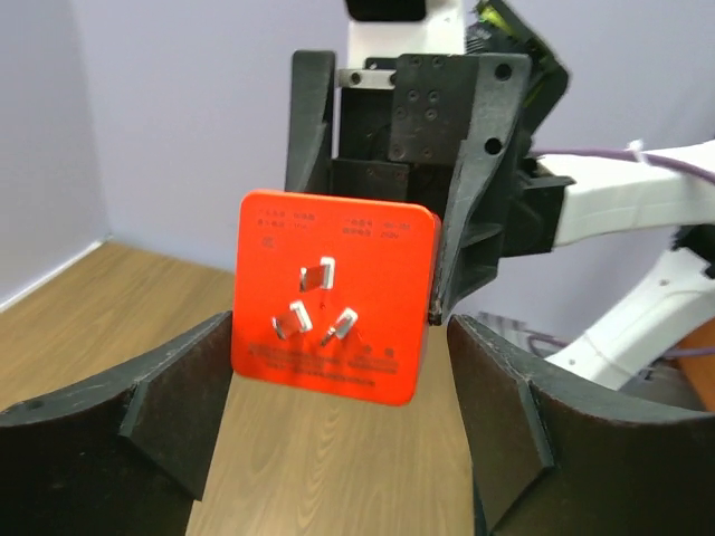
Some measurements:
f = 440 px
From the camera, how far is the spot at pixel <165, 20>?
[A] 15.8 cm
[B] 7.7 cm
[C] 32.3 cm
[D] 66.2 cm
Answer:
D
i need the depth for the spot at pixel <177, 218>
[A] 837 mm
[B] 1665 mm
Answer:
A
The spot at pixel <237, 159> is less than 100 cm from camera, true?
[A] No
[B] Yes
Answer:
B
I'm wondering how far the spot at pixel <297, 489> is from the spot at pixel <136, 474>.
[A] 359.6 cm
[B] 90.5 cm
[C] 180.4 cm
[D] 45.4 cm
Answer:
D
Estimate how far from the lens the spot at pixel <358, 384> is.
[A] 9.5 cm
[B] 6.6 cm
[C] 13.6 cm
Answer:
C
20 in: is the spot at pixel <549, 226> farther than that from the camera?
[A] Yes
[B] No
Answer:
B
